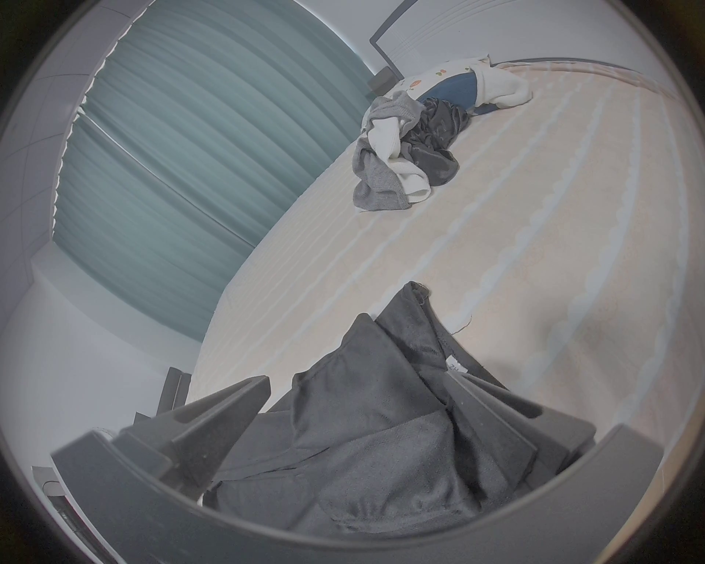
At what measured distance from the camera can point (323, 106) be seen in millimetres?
1143

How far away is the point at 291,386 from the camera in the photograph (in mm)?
256

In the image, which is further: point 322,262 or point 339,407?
point 322,262

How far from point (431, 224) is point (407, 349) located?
0.541ft

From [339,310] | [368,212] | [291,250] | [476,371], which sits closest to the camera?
[476,371]

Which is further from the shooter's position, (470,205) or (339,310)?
(339,310)

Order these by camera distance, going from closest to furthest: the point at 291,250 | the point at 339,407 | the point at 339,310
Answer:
the point at 339,407 < the point at 339,310 < the point at 291,250

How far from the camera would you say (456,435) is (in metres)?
0.101

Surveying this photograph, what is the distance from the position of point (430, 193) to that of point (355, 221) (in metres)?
0.169

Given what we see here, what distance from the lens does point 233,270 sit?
1663mm

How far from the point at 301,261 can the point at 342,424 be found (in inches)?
15.53

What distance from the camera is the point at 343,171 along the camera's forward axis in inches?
29.29

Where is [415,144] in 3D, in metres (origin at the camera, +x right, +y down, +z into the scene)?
(0.105, -0.227, 0.265)

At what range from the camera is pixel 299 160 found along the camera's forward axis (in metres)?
1.319

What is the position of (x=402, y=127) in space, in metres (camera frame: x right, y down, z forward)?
(0.080, -0.245, 0.246)

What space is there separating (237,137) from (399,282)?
1.691m

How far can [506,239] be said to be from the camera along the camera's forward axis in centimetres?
15.5

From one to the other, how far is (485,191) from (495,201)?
2.6 cm

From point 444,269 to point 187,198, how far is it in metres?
1.923

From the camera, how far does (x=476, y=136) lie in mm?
266

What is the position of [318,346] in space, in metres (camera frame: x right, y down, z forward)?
(-0.048, 0.093, 0.263)

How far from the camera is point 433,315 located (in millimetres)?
173

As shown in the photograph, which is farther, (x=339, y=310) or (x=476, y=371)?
(x=339, y=310)
